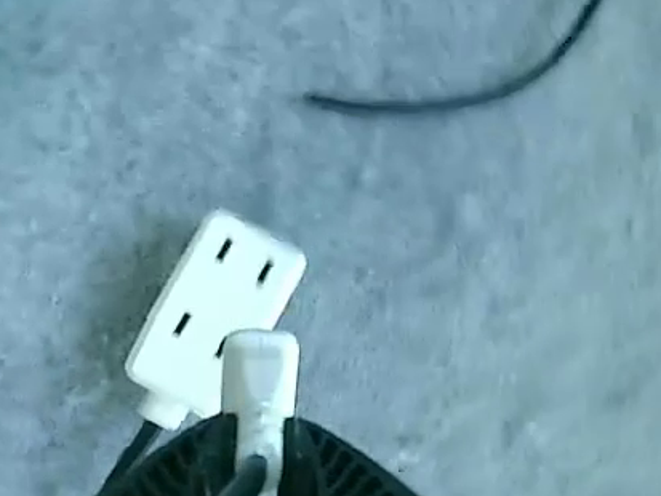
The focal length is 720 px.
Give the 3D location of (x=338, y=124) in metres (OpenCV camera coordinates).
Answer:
(0.002, -0.035, 0.204)

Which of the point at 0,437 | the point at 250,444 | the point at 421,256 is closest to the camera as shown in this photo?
the point at 250,444

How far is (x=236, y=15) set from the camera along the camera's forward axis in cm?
19.4

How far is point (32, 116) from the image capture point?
182 mm

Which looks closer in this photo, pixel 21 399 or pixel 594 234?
pixel 21 399

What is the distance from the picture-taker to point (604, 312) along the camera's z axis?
0.233 meters

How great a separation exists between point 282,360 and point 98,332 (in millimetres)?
76

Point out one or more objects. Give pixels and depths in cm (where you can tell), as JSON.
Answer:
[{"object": "white two-prong plug", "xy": [260, 370], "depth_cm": 13.1}, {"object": "white outlet block", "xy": [204, 301], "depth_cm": 18.2}, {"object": "grey bench", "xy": [584, 391], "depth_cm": 23.2}, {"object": "loose black cord", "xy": [493, 95]}]

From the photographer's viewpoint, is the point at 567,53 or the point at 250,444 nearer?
the point at 250,444

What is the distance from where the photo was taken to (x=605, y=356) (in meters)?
0.234

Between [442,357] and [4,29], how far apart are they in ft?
0.485

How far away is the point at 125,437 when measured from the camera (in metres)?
0.192

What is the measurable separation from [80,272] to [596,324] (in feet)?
0.517

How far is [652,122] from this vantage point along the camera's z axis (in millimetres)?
232

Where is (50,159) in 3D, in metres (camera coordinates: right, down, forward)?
(-0.071, -0.022, 0.183)

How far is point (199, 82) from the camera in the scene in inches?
7.59

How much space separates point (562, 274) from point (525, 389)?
0.038m

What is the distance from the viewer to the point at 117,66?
0.613 ft
